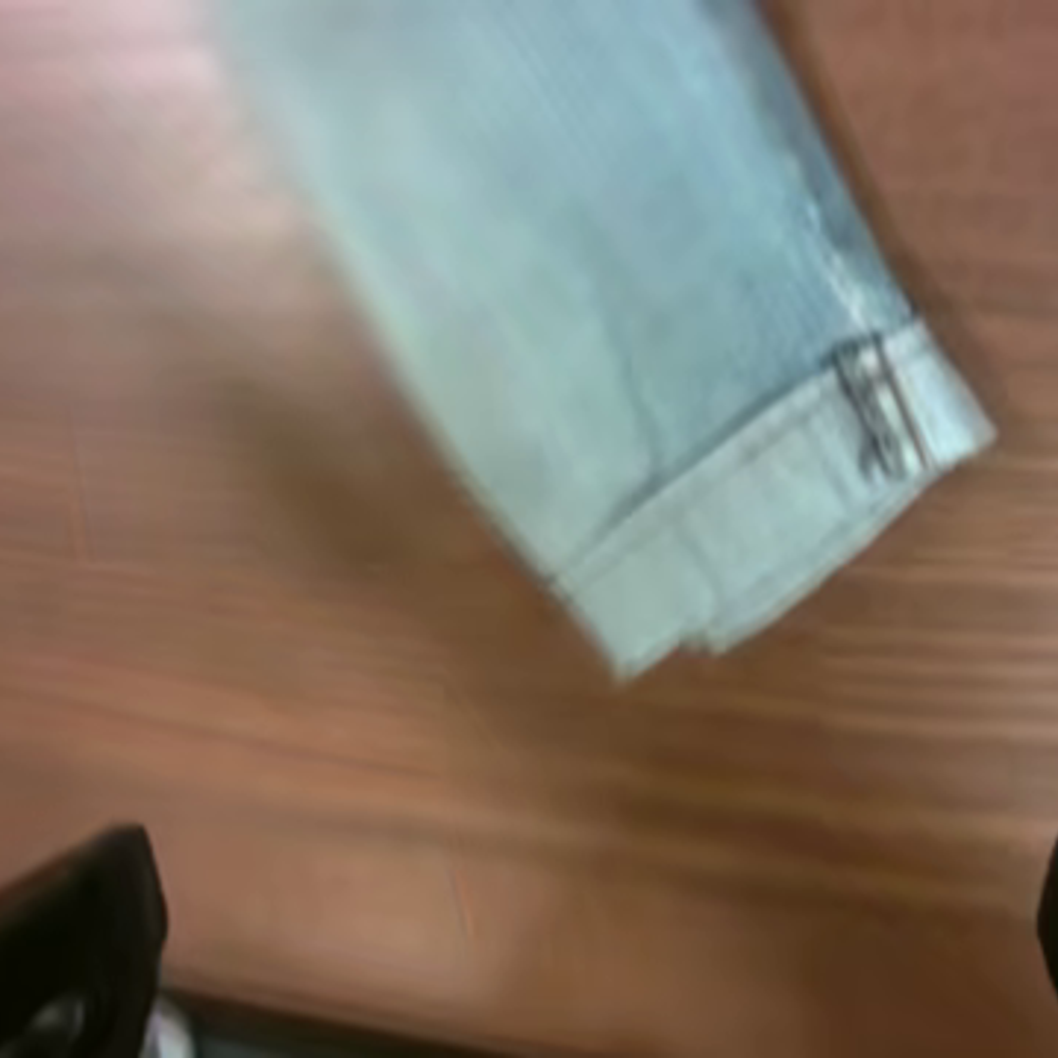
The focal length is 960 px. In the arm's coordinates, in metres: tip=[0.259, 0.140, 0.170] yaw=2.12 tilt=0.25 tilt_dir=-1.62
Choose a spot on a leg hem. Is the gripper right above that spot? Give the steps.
Leg hem: at (750, 545)
Going straight down, the gripper lands at: (765, 467)
Error right in the image: about -0.002 m
Error up in the image: about -0.023 m
Image right, in the arm's axes = (cos(yaw), sin(yaw)) = (cos(2.12), sin(2.12)) = (-0.522, 0.853)
Image up, in the arm's axes = (-sin(yaw), cos(yaw)) = (-0.853, -0.522)
Move = error right * image right + error up * image up = -0.002 * (-0.522, 0.853) + (-0.023) * (-0.853, -0.522) = (0.021, 0.010) m
Target = tip + move = (0.259, 0.140) + (0.021, 0.010) = (0.280, 0.150) m
Length of the move = sqrt(0.021^2 + 0.010^2) = 0.023 m
Lined up (within 0.02 m)? 0.023 >= 0.02, so no
